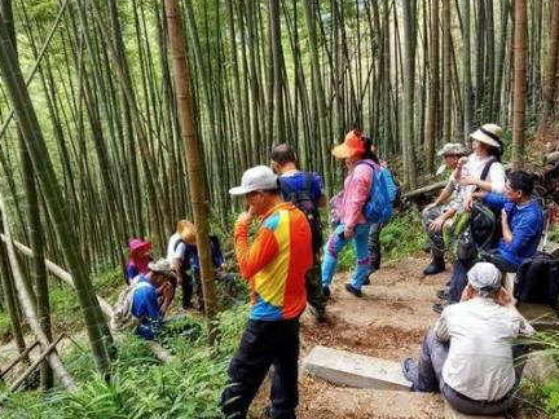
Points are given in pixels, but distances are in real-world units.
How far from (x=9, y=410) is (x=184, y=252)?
256cm

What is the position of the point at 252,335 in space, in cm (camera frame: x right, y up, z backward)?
(-11, -55, -214)

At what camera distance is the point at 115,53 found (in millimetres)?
3062

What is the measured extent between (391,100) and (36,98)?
332 inches

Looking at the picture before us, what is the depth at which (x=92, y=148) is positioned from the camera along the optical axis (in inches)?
475

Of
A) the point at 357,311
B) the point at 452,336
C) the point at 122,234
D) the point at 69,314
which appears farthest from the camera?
the point at 122,234

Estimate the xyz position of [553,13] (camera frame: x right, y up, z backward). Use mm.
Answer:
(2699, 1932, -4845)

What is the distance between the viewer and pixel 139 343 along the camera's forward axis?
343 centimetres

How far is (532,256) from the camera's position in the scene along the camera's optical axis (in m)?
3.19

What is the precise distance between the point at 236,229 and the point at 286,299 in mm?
375

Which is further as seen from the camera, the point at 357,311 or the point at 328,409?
the point at 357,311

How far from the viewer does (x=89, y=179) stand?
8065 mm

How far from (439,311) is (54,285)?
8023 mm

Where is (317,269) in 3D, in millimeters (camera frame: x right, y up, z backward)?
(250, -394, -3239)

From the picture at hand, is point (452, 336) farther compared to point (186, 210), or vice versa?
point (186, 210)

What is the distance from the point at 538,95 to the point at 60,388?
694 cm

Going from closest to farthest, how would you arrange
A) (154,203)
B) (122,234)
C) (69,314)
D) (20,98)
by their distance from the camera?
(20,98) < (154,203) < (69,314) < (122,234)

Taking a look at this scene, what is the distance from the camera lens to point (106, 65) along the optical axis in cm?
535

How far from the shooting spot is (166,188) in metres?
7.94

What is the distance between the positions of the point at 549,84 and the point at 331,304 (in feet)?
10.4

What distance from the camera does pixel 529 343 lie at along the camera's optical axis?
244 centimetres

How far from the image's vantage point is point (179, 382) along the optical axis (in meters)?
2.34

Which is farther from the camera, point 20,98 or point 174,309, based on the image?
point 174,309
